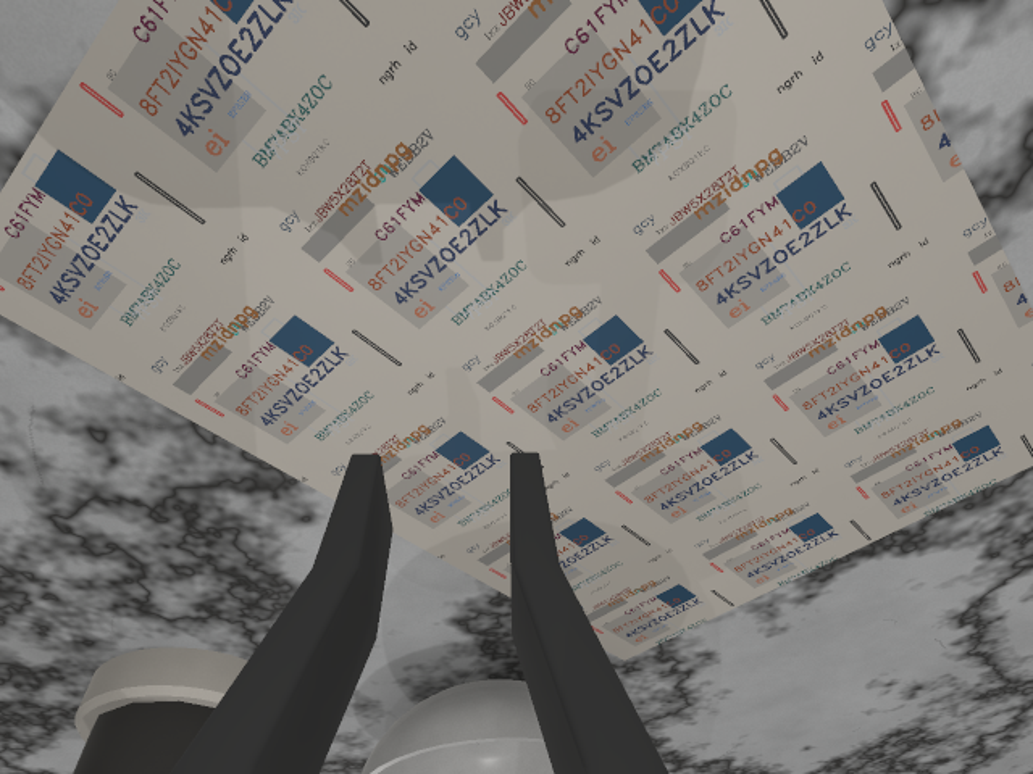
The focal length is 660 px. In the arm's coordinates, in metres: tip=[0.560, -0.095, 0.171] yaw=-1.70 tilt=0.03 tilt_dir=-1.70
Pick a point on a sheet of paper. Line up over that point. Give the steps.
Sheet of paper: at (543, 273)
Spot straight below the gripper: (455, 297)
Error right in the image ≈ 0.024 m
Error up in the image ≈ 0.007 m
Image right, in the arm's axes = (cos(yaw), sin(yaw)) = (cos(-1.70), sin(-1.70)) = (-0.129, -0.992)
Image up, in the arm's axes = (-sin(yaw), cos(yaw)) = (0.992, -0.129)
Move = error right × image right + error up × image up = 0.024 × (-0.129, -0.992) + 0.007 × (0.992, -0.129) = (0.004, -0.025) m
New position = tip + move = (0.560, -0.095) + (0.004, -0.025) = (0.564, -0.120) m
Distance to move = √(0.004² + (-0.025)²) = 0.025 m
Lined up before moving (within 0.02 m)? 0.025 ≥ 0.02, so no
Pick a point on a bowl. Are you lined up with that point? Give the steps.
Bowl: at (462, 724)
Spot straight below the gripper: (455, 297)
Error right in the image ≈ -0.005 m
Error up in the image ≈ -0.188 m
Image right, in the arm's axes = (cos(yaw), sin(yaw)) = (cos(-1.70), sin(-1.70)) = (-0.129, -0.992)
Image up, in the arm's axes = (-sin(yaw), cos(yaw)) = (0.992, -0.129)
Move = error right × image right + error up × image up = -0.005 × (-0.129, -0.992) + (-0.188) × (0.992, -0.129) = (-0.186, 0.029) m
New position = tip + move = (0.560, -0.095) + (-0.186, 0.029) = (0.374, -0.066) m
Distance to move = √((-0.186)² + 0.029²) = 0.188 m
Lined up (within 0.02 m)? 0.188 ≥ 0.02, so no
